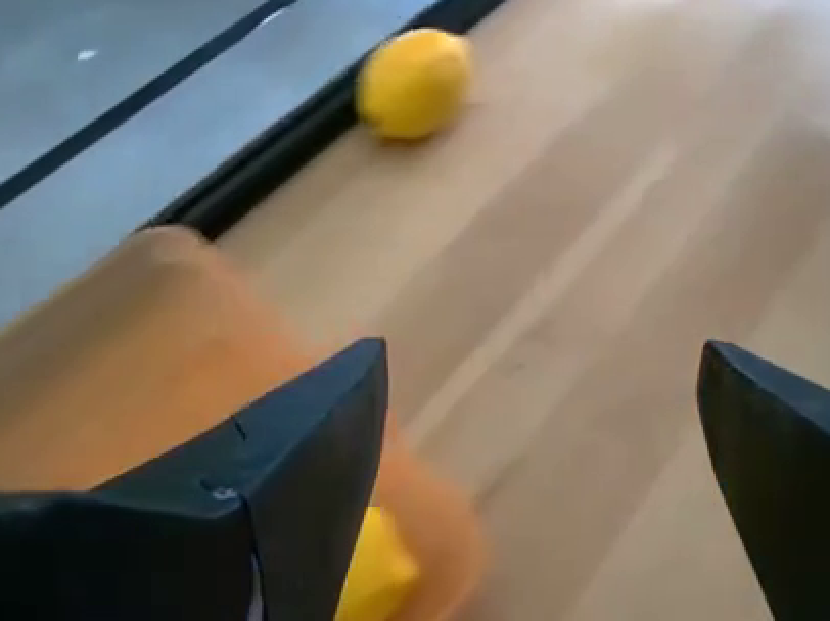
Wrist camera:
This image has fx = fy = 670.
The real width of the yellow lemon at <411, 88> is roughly 2.3 inches.
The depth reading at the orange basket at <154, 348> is 11.6 inches.
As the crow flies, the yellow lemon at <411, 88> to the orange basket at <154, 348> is 7.0 inches.
